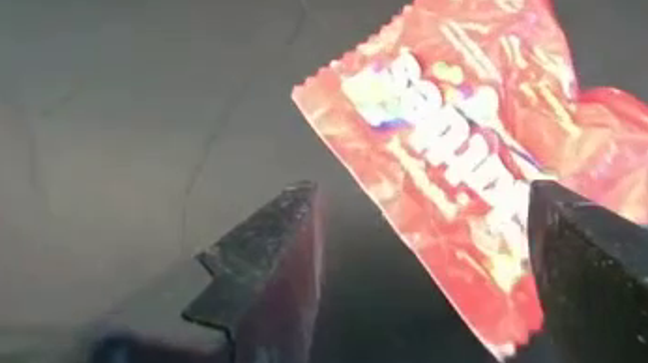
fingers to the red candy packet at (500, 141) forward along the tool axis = 47 mm
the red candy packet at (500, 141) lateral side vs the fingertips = Right
